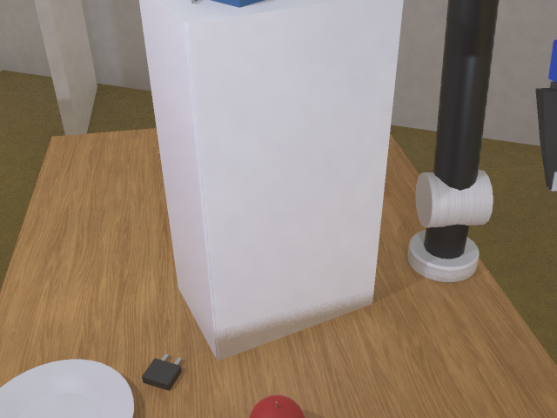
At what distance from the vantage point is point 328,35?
0.710 metres

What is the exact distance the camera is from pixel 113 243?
1159mm

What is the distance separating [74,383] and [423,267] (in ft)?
1.967

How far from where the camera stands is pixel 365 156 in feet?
2.733

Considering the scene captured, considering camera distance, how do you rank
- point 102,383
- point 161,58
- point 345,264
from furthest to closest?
1. point 345,264
2. point 102,383
3. point 161,58

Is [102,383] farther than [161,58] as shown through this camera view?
Yes

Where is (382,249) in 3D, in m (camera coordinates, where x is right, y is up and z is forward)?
(0.197, -0.077, 1.133)

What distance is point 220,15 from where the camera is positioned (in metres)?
0.651

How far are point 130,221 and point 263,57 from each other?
637mm

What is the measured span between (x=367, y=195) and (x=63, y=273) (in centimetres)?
57.7

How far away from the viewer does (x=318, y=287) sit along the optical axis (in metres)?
0.926

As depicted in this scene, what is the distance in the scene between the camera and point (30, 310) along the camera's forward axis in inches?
39.55

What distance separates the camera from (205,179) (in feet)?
2.409

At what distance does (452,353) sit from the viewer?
2.999 ft

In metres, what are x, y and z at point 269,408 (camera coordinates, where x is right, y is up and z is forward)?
(-0.011, -0.251, 0.753)

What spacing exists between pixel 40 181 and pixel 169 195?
0.576 metres

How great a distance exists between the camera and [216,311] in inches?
33.61

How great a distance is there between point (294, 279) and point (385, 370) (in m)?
0.191

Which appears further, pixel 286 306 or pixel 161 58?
pixel 286 306

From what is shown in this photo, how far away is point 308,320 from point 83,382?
34.9 centimetres

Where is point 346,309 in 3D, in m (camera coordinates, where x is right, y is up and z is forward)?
(0.112, -0.165, 0.985)

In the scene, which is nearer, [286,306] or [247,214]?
[247,214]

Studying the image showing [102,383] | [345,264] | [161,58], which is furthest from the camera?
[345,264]
